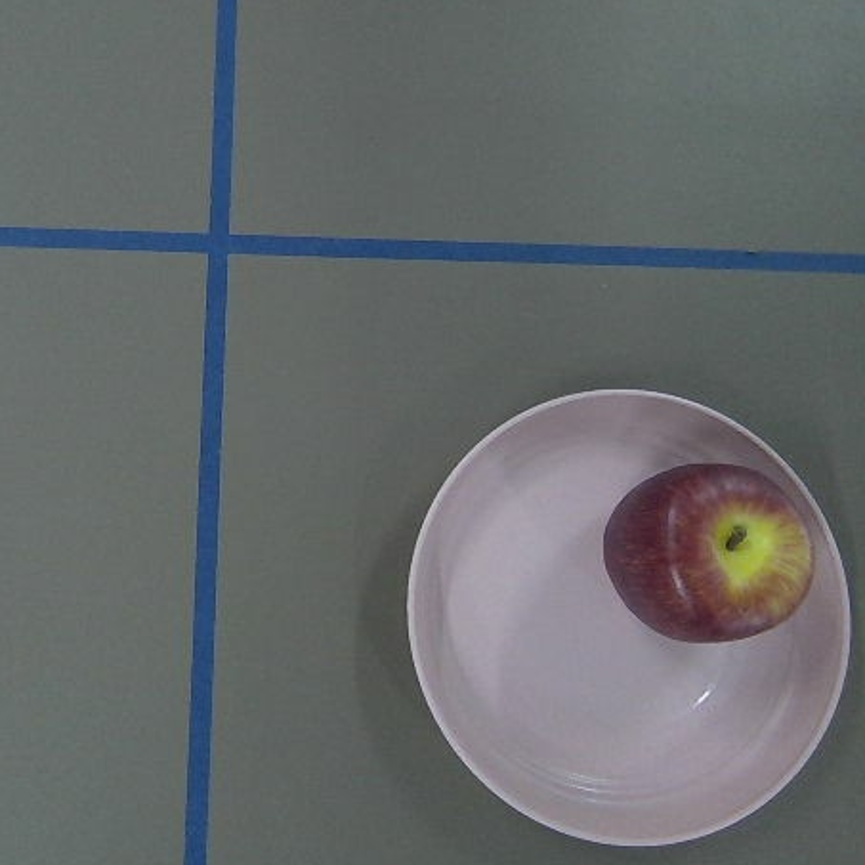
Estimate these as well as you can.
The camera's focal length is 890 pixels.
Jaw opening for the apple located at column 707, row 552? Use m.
About 0.078m

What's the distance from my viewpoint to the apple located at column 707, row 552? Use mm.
About 354mm

